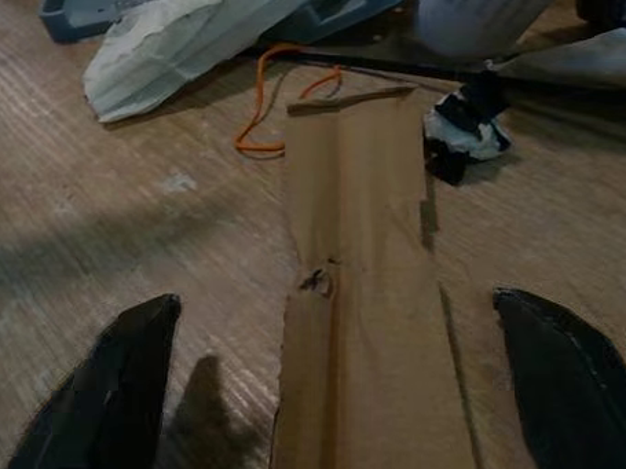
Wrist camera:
- How far is the brown cardboard strip at (370, 362) from me, looking through this camera?
- Close to 4.4 in.
- which one closer to camera, pixel (231, 264) or pixel (577, 98)?
- Pixel (231, 264) is in front.
- What distance is pixel (405, 28) from the camera at?
- Estimated at 8.0 in.
- How far is the brown cardboard strip at (370, 362) away from pixel (231, 264)?
- About 1.9 in, straight-line.
